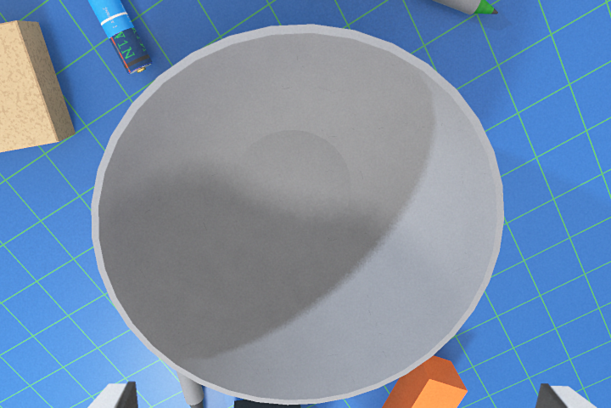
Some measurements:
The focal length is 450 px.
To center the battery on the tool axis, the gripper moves 9.2 cm to the left and 9.1 cm up.
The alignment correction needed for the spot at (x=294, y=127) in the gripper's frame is 0.4 cm to the left and 4.2 cm up.
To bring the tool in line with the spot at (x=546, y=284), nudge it right.
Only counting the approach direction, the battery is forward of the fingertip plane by 15.1 cm.
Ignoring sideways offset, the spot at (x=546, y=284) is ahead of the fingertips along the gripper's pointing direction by 17.3 cm.
